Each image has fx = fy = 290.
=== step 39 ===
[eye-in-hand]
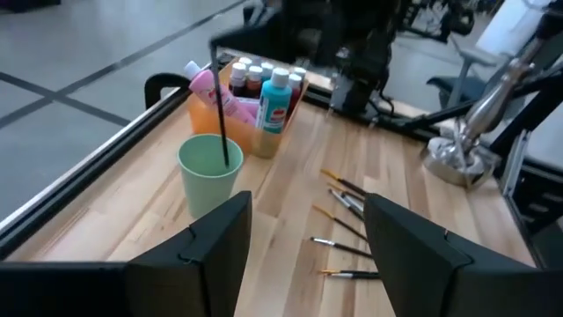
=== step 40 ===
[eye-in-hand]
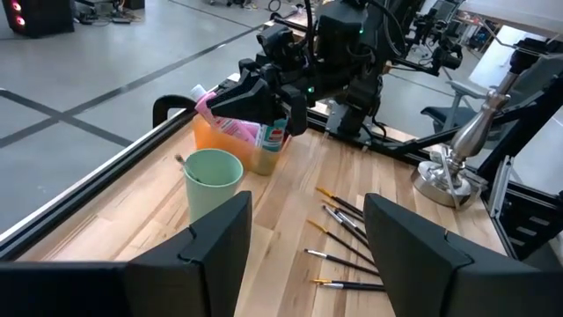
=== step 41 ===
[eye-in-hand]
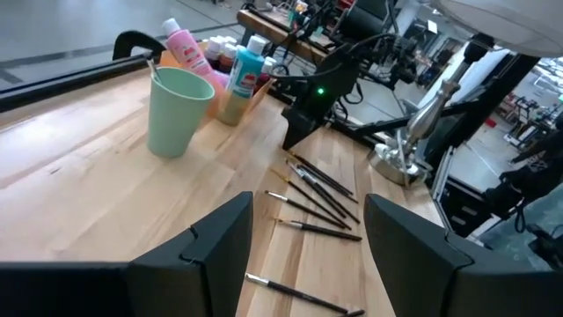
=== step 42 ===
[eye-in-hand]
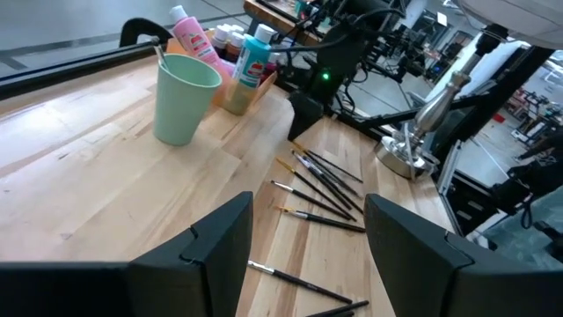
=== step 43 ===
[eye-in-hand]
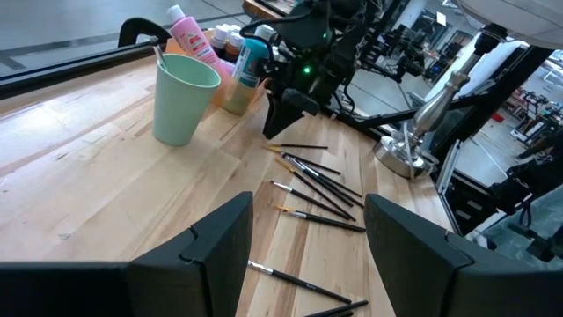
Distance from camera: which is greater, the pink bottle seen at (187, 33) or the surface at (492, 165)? the surface at (492, 165)
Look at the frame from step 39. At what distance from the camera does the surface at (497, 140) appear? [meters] about 0.677 meters
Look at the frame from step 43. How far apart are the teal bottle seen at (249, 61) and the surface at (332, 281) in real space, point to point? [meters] about 0.372 meters
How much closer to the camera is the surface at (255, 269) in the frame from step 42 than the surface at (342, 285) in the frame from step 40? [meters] 0.103 meters
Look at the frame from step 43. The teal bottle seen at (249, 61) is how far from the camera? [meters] about 0.494 meters
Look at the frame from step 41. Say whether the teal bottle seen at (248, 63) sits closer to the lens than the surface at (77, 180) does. no
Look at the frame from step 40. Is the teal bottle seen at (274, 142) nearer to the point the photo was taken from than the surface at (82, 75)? yes
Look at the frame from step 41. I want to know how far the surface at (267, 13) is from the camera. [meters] about 2.152 meters
